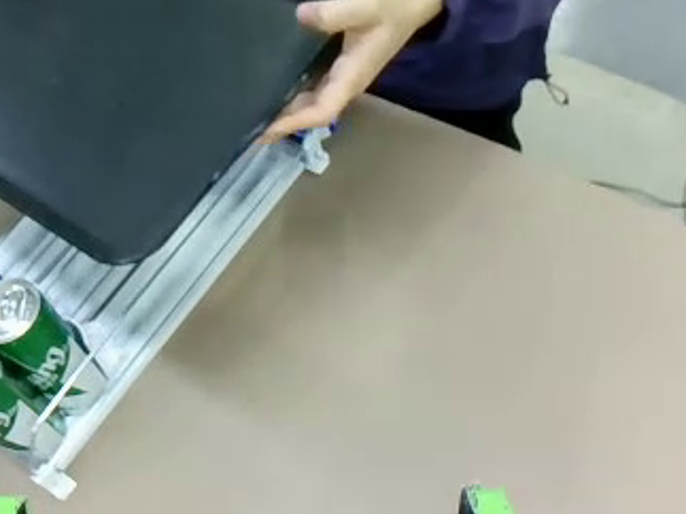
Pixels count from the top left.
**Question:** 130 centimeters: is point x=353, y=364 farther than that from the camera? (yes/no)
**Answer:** No.

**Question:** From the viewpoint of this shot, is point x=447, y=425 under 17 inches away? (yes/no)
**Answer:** No.

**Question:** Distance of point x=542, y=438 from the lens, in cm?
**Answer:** 54.4

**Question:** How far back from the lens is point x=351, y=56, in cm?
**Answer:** 49.2

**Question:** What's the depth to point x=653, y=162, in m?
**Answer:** 1.764

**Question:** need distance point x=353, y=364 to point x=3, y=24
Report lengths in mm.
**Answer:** 426

